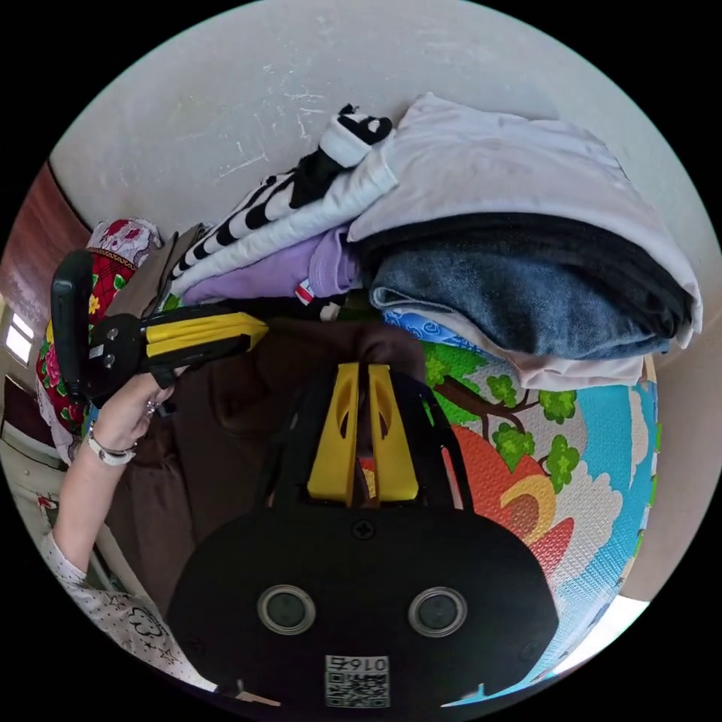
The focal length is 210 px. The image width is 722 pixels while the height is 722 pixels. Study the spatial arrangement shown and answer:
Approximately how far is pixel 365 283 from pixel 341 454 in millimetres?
182

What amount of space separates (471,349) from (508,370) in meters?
0.048

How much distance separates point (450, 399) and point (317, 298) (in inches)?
6.50

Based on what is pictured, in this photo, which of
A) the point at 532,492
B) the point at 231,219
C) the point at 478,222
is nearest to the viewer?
the point at 478,222

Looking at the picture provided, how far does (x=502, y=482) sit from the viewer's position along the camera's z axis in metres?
0.144

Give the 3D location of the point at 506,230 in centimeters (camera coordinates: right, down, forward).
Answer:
(7.8, -7.4, 8.5)

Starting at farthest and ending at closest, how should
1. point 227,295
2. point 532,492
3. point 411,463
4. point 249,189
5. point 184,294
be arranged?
point 249,189 → point 184,294 → point 227,295 → point 532,492 → point 411,463

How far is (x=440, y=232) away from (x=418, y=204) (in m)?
0.024

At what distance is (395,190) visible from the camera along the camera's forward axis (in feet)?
0.388

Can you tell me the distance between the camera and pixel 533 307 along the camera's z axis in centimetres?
9.1

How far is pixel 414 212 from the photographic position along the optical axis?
0.109m

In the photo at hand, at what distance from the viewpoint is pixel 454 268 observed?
0.112 metres

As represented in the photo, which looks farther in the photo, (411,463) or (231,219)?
(231,219)

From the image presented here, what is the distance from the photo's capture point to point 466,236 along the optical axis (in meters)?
0.101

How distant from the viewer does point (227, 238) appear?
179 millimetres

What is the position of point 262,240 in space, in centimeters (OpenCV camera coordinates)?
(-10.0, -12.4, 17.3)

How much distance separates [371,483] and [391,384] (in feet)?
0.373

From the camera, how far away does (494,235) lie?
0.091 metres

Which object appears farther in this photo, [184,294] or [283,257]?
[184,294]

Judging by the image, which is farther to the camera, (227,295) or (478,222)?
(227,295)

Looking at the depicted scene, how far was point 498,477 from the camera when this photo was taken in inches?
5.80

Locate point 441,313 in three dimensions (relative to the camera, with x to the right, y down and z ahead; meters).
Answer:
(0.062, -0.043, 0.159)

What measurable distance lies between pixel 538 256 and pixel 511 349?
58mm
